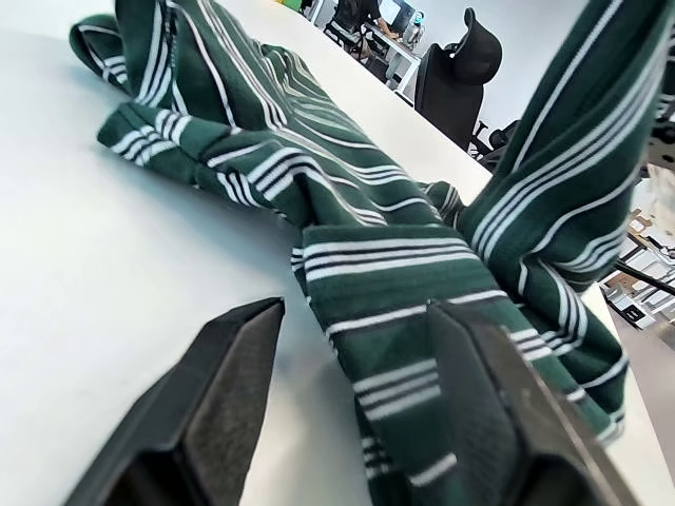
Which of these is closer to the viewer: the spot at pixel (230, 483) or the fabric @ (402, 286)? spot at pixel (230, 483)
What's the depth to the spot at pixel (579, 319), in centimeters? 14.5
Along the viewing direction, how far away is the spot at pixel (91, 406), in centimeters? 8.1
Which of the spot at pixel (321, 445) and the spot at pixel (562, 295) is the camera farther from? spot at pixel (562, 295)
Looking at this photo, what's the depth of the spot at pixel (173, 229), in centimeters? 12.9
